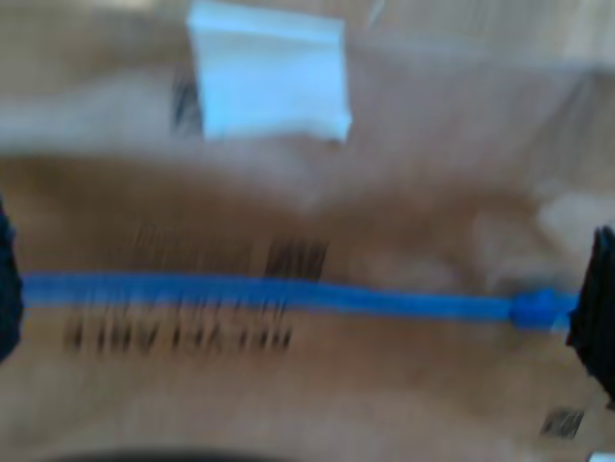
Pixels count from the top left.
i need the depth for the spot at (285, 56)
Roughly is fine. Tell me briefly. Close to 28cm.
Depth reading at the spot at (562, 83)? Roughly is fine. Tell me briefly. 31cm.
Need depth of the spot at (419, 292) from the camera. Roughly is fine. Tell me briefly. Depth: 33cm.
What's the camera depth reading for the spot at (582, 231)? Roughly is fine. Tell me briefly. 34cm.
